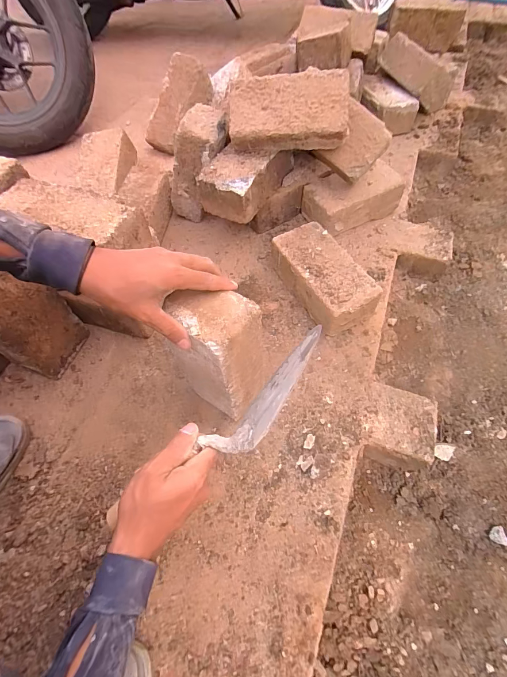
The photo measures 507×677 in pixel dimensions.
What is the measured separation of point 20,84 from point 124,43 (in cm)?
89.2

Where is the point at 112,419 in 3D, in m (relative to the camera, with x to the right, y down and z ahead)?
(-0.228, 0.131, 0.519)

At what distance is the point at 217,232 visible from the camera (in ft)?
2.49

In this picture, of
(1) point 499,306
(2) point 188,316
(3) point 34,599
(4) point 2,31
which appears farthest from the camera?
(4) point 2,31

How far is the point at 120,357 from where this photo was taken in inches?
22.90

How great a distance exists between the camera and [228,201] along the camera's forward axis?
1.981 feet

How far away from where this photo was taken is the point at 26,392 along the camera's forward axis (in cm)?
55.4

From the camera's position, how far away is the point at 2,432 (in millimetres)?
486

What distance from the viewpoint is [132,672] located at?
1.137 ft

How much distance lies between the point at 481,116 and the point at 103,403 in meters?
1.44

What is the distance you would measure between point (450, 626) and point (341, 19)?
4.342 feet

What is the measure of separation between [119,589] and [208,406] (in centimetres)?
27.6

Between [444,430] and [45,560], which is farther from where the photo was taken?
[444,430]

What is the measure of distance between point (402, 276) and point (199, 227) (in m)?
0.49

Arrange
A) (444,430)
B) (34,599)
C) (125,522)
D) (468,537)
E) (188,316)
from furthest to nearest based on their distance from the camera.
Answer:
(444,430) > (468,537) > (34,599) > (188,316) > (125,522)

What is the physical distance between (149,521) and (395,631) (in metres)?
0.39

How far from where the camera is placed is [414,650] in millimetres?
418

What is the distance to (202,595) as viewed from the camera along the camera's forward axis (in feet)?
1.30

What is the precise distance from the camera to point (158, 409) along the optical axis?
20.60 inches

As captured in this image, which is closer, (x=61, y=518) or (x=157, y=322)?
(x=157, y=322)

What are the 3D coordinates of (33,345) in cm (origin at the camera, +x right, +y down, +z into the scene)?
(-33.6, 1.0, 49.0)

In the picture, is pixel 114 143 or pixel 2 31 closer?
pixel 114 143

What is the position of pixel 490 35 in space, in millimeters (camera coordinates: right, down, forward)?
(1092, -1394, 1481)
